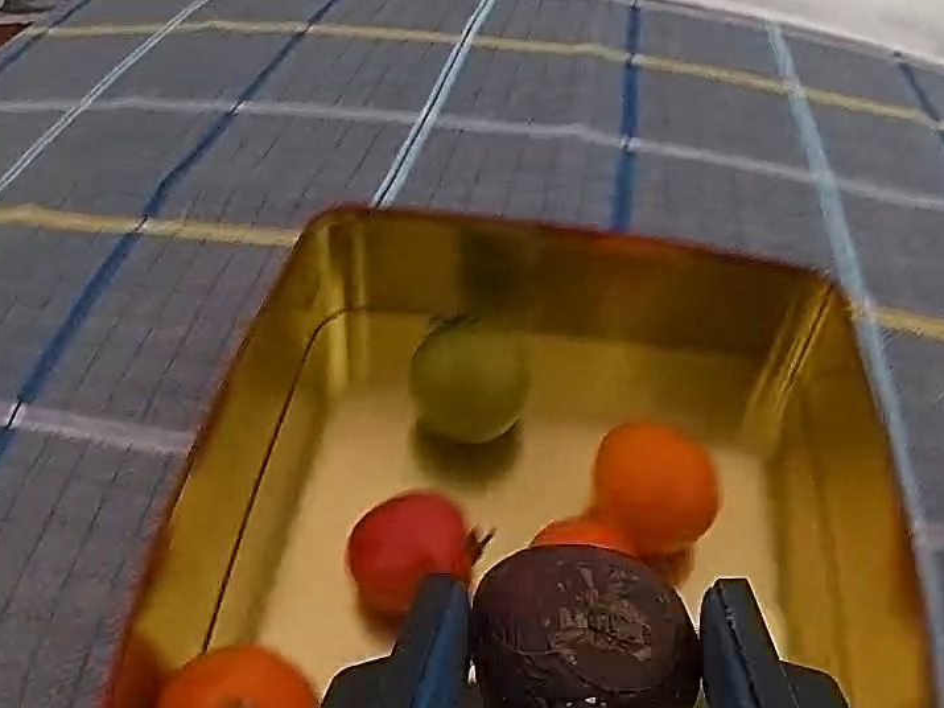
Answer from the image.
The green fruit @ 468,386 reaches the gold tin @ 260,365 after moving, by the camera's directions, 6 centimetres left, 1 centimetre up and 2 centimetres back.
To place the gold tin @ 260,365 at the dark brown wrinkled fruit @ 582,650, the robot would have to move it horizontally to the right in the image.
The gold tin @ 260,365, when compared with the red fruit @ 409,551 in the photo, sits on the left.
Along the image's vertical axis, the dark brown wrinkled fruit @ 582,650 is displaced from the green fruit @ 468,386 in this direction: down.
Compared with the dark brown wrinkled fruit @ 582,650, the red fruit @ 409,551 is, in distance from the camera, farther.
